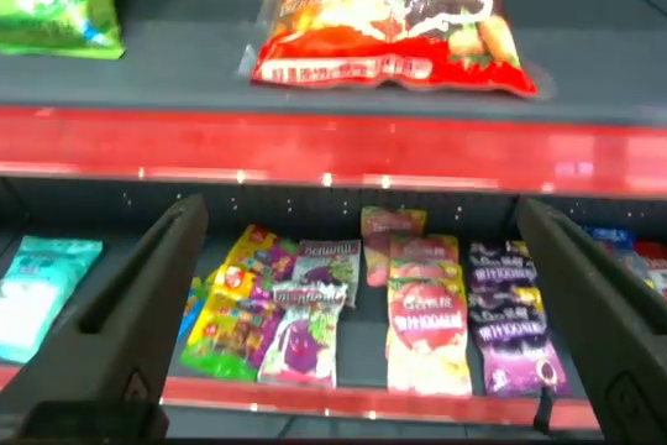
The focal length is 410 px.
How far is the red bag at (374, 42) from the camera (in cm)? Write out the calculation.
Actual size ≈ 15.2 cm
Edges: (270, 38), (515, 48)
Size in the image = √((515 - 270)² + (48 - 38)²) = 245 px
Distance from the camera = focal length × actual size / size in the image = 410 × 15.2 / 245 = 25.4 cm
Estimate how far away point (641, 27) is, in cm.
33.5
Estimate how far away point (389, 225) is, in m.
0.70
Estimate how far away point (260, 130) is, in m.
0.24
